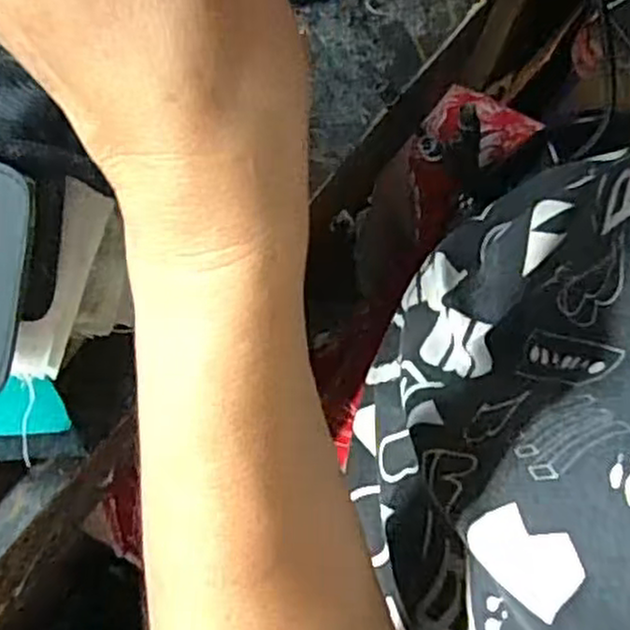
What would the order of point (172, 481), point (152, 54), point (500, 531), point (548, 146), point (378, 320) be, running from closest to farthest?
1. point (152, 54)
2. point (172, 481)
3. point (500, 531)
4. point (548, 146)
5. point (378, 320)

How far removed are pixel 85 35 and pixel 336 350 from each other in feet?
1.354

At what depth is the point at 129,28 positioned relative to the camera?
0.445ft

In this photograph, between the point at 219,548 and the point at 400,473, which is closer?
the point at 219,548

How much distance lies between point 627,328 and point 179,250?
17.1 cm

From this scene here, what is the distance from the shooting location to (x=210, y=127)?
0.487 ft

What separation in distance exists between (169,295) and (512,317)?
20.2cm

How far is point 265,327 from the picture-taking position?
174 mm

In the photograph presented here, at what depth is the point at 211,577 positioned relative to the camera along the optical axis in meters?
0.199

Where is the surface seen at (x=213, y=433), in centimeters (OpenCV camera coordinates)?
(-2.5, 2.8, 18.2)

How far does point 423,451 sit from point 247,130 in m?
0.175

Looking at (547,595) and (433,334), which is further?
(433,334)

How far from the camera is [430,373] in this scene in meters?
0.340

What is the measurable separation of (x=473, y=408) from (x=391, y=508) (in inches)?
2.50

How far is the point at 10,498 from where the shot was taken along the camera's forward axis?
0.310 metres

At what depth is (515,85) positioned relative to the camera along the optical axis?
1.057 meters

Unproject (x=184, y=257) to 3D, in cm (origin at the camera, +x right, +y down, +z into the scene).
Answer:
(-3.1, -1.4, 16.8)

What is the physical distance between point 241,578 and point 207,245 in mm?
92

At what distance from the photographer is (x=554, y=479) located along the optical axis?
0.738ft

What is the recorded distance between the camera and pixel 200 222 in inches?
6.36

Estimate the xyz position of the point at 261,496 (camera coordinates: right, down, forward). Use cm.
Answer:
(-1.4, 4.6, 19.2)

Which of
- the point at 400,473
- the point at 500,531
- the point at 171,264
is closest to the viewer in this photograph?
the point at 171,264

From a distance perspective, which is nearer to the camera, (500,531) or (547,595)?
(547,595)
